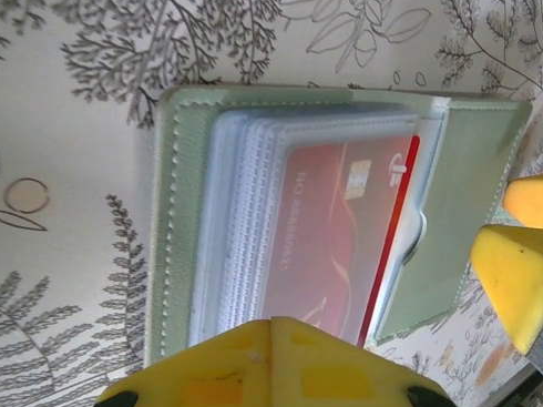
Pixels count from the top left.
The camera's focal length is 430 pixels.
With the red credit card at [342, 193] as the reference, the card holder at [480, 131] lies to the right in the picture.
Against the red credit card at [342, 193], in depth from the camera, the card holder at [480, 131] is farther.
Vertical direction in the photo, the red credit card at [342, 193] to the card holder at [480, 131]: up.
